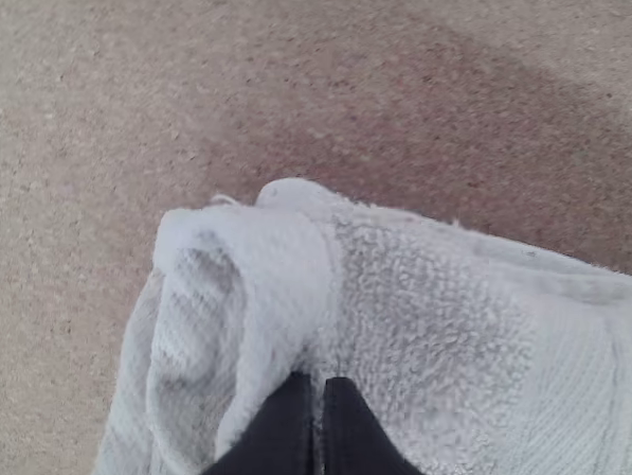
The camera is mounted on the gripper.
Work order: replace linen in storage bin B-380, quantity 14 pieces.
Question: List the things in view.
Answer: White towel, black gripper tips

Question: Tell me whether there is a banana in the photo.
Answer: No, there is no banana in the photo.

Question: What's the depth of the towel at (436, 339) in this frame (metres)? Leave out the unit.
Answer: 0.12

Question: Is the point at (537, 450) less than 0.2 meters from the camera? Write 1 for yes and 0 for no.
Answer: 1

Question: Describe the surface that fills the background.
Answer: Speckled tan-brown surface

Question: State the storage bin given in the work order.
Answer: B-380

